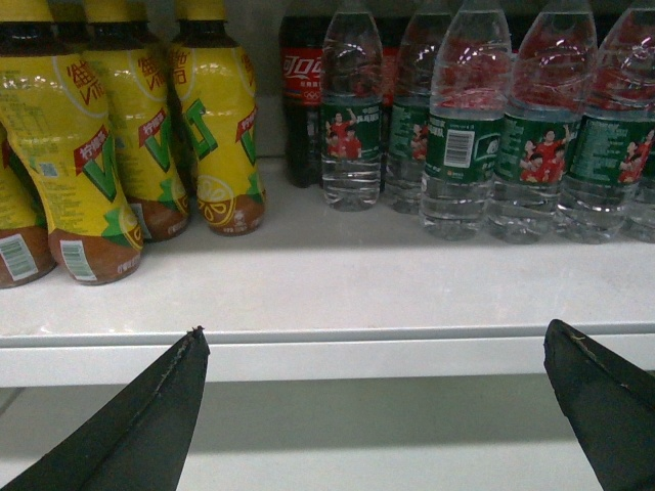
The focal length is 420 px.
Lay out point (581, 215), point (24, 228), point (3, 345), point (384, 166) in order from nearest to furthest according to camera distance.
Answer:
1. point (3, 345)
2. point (24, 228)
3. point (581, 215)
4. point (384, 166)

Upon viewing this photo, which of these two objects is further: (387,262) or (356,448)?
(356,448)

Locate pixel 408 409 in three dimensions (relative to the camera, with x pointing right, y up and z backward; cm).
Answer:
(8.9, -19.0, -51.3)

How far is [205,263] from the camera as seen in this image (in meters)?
0.363

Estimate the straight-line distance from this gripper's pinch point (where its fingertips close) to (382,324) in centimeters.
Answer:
19.7

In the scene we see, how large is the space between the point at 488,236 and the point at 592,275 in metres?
0.095

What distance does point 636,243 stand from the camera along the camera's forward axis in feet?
1.271

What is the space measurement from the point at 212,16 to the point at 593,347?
1.135ft

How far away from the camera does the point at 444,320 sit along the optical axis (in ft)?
0.977

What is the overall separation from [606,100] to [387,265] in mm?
221

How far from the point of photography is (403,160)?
1.383 feet

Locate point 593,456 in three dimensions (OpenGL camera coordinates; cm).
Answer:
(5.3, -4.2, -8.6)

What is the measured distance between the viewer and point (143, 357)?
283mm

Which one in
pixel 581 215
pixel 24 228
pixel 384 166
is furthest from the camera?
pixel 384 166

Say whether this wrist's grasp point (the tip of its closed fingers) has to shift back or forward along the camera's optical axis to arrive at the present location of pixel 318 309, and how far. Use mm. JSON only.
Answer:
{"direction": "forward", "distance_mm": 209}

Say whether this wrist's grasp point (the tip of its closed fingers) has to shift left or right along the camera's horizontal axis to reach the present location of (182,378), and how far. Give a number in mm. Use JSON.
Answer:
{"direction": "left", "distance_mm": 40}

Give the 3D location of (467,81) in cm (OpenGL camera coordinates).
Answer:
(10.4, 14.0, -32.8)

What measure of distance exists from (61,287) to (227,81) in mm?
213

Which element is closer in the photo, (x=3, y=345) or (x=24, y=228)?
(x=3, y=345)

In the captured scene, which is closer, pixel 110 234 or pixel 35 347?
pixel 35 347

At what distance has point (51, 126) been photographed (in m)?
0.264

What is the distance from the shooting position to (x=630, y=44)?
0.311 metres

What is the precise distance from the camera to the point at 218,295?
12.78 inches

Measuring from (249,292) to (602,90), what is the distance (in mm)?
325

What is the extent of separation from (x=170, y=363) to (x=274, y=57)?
0.495 m

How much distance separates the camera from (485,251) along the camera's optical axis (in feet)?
1.252

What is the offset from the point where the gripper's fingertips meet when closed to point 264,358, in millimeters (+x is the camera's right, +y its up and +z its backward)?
(-58, -47, -184)
